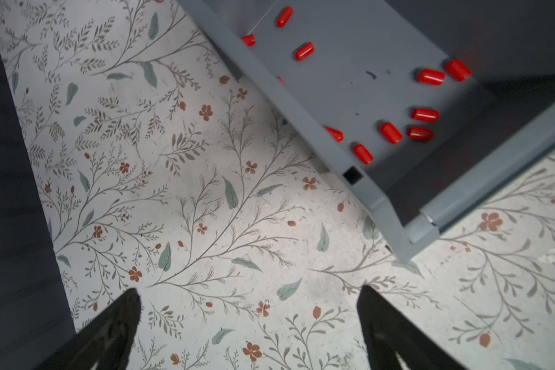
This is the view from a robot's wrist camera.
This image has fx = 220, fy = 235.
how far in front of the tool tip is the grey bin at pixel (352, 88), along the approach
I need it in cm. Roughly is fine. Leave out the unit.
16
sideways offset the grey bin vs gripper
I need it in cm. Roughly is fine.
right: 10
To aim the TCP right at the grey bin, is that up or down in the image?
up
